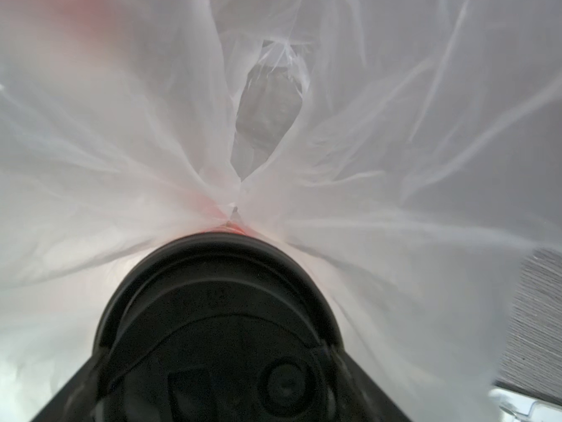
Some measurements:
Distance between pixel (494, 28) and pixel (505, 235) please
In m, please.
0.17 m
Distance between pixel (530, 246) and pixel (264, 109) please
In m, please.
0.27 m
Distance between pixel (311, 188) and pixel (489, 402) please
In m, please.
0.25 m
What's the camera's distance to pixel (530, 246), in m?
0.31 m
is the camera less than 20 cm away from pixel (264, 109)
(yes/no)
no
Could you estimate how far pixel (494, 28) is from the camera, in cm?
29 cm
